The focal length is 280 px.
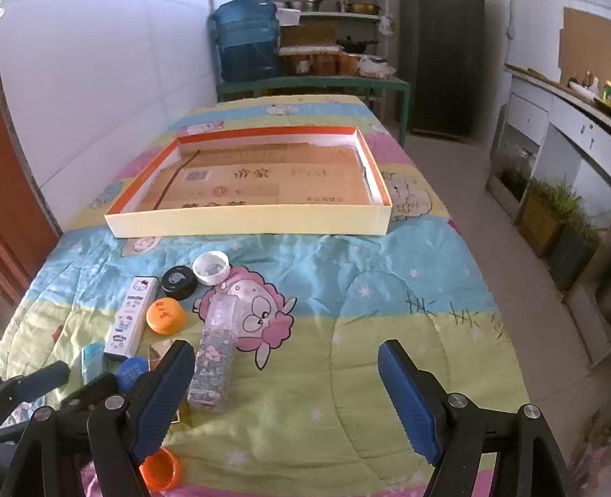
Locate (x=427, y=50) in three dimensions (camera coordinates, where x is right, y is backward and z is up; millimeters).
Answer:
(903, -1517, 1444)

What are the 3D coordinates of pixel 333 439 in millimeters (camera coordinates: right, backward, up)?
(18, -133, -108)

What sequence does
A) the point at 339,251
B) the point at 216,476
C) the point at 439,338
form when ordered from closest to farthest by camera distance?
the point at 216,476
the point at 439,338
the point at 339,251

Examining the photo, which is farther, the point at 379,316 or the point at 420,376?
the point at 379,316

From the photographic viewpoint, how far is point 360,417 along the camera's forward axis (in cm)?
14.3

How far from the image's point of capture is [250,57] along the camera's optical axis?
3.169 ft

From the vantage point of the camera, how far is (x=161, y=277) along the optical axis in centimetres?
22.7

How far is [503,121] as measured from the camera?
1.20 meters

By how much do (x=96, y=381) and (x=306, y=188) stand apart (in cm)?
28.2

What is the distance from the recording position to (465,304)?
202mm

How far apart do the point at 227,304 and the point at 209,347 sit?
0.04 metres

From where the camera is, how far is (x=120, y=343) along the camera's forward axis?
165 millimetres

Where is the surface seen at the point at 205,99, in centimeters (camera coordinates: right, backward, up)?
(-35.1, -87.0, 54.7)

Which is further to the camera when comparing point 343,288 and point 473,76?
point 473,76

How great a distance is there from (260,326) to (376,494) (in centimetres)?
13.7

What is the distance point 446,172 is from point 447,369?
1670 millimetres

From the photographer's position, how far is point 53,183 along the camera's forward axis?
10.47 inches

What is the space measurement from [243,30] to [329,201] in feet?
3.47

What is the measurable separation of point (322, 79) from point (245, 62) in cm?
33.1

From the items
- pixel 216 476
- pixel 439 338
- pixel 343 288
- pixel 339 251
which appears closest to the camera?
pixel 216 476

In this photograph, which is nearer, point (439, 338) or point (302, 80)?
point (439, 338)

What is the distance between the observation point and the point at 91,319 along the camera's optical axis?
18.9cm

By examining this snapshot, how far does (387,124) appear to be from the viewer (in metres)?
2.11
